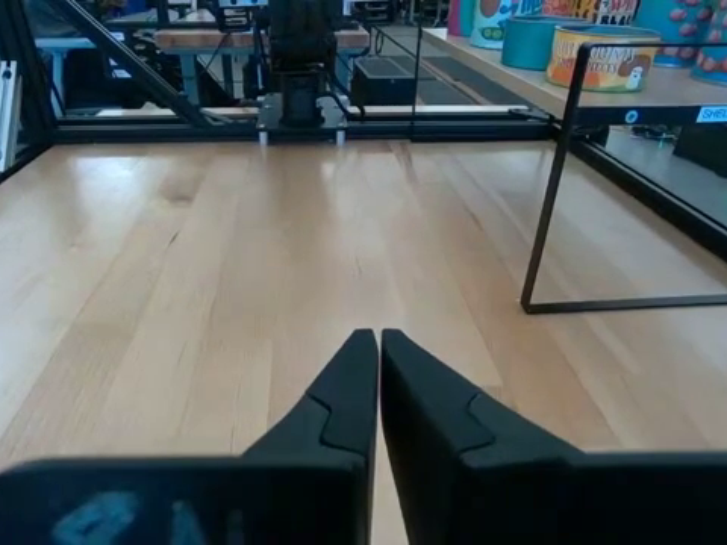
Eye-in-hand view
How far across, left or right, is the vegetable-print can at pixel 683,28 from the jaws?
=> right by 10.2 inches
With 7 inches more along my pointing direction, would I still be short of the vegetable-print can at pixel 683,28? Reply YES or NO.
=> YES
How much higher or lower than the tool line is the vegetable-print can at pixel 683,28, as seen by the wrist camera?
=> up by 3.9 inches
